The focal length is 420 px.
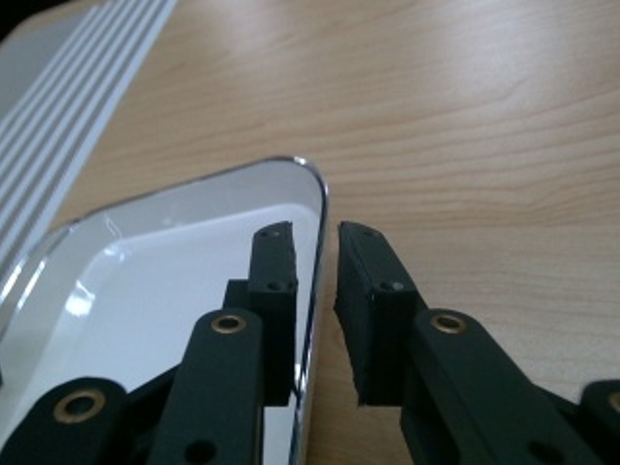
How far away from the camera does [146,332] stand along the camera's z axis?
17.2 cm

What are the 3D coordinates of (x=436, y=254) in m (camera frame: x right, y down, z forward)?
(0.048, 0.008, 0.163)

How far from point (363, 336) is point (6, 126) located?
0.431m

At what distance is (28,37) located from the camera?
522 millimetres

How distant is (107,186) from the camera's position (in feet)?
0.853

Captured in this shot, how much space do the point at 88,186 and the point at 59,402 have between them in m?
0.250

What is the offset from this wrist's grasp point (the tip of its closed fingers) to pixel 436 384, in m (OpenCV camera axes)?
(0.017, 0.015, -0.052)

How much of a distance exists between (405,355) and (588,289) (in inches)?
3.77

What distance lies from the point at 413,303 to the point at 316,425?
8.2 cm

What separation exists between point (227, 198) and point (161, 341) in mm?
66

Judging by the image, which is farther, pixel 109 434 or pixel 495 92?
pixel 495 92

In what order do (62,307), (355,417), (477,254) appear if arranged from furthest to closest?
(62,307)
(477,254)
(355,417)

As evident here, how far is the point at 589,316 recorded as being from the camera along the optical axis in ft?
0.442

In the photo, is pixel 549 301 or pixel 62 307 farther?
pixel 62 307

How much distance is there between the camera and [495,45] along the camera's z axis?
0.223 meters

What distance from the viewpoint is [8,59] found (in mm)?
498

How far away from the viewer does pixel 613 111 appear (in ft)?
0.580

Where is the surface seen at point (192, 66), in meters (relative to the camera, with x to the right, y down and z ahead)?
(-0.091, -0.128, 0.319)

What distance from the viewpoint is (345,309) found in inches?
3.53

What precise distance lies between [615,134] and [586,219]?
0.140 feet

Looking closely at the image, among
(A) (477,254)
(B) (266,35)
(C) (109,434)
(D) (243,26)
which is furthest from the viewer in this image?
(D) (243,26)

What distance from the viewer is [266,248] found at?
0.290 feet

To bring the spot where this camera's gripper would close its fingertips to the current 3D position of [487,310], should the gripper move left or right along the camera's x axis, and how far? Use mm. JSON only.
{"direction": "right", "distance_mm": 58}

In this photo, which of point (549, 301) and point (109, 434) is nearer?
point (109, 434)

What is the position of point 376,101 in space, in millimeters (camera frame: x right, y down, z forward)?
(35, -69, 226)

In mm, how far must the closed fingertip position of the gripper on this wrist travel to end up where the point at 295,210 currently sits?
67

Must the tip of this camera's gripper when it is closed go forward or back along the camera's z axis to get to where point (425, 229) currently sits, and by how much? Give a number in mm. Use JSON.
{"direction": "forward", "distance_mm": 58}
